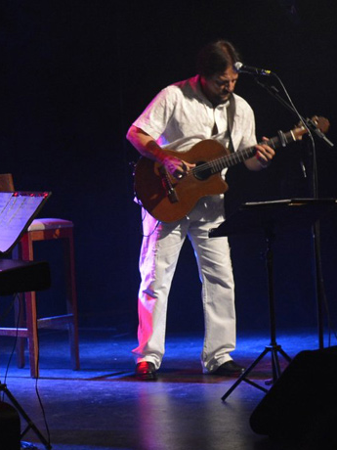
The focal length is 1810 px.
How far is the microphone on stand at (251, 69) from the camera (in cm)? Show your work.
Endpoints: (234, 64), (271, 75)
True size ≈ 21.9 cm
Apparent size = sqrt((271 - 234)^2 + (75 - 64)^2) = 39 px
Distance from the camera = focal length * true size / apparent size = 1810 * 21.9 / 39 = 1016.4 cm
